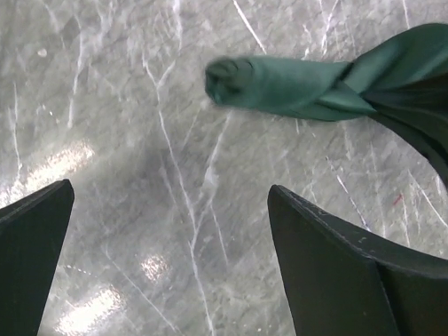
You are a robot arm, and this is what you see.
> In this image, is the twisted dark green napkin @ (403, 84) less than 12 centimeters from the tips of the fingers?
no
